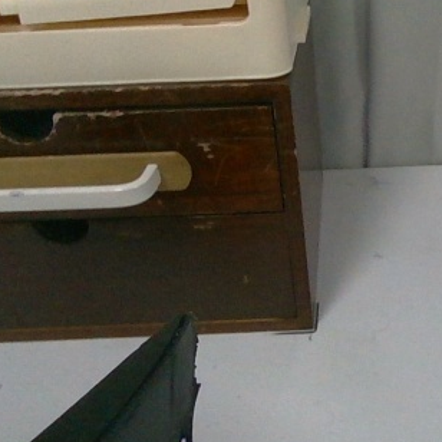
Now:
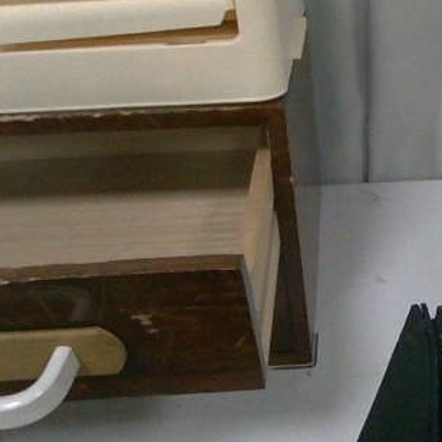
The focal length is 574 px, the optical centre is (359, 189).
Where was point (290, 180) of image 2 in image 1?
[294, 152]
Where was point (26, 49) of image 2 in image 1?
[54, 28]
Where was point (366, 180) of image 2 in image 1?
[366, 165]
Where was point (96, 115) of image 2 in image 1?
[117, 90]
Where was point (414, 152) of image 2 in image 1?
[412, 139]
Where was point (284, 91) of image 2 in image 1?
[290, 69]
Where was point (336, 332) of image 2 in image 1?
[336, 302]
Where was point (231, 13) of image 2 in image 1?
out of view
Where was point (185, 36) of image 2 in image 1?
[199, 18]
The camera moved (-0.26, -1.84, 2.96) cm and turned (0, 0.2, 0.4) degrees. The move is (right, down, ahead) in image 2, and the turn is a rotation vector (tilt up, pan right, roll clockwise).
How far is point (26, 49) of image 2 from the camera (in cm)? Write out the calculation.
In image 1: (54, 28)
Lens distortion: small
With the camera's turn undone = (54, 28) rotated by (0, -0.2, -0.4) degrees = (50, 30)
Disparity in x = 50 - 26 = 24 px
Pixels from centre = 50 - 359 = -309 px
Depth = (focal length * move right - pixels from centre * move ahead) / disparity = (574 * (-0.26) - (-309) * 2.96) / 24 = (-149.24 - (-914.64)) / 24 = 765.4 / 24 = 31.9 cm
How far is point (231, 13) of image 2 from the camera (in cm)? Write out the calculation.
In image 1: out of view, so can't triangulate
Estimated depth ~ 31.5 cm
